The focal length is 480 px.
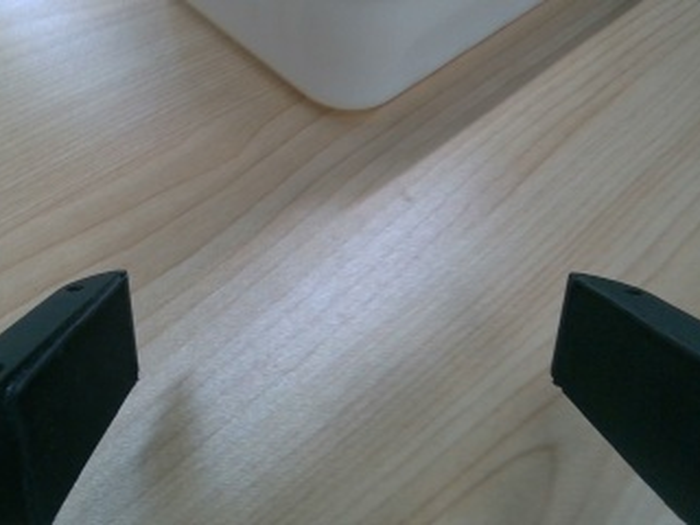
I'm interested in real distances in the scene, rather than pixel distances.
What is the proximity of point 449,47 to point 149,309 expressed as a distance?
133 millimetres

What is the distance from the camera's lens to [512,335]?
0.133 meters

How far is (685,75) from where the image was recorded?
19.8 centimetres

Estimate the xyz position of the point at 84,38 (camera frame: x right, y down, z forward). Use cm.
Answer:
(-10.6, -9.0, 18.0)

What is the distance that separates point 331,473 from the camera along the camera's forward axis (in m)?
0.111

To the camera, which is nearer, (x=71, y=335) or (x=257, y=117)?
(x=71, y=335)

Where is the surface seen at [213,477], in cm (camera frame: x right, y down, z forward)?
(-3.2, 5.0, 10.8)

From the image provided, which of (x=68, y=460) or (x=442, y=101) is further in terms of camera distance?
(x=442, y=101)

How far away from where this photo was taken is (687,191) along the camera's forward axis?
16.6 cm

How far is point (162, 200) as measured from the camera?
144mm

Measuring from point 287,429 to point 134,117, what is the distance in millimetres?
120

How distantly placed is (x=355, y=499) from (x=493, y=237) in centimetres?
8.5

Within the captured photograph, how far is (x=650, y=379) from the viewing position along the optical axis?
0.076 m

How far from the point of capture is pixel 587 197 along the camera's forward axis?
161 millimetres

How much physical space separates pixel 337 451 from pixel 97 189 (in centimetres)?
10.8

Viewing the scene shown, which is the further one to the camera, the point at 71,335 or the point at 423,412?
the point at 423,412

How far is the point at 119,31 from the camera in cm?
18.3

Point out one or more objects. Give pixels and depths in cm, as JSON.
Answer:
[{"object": "tub", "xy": [355, 42], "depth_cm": 13.6}]
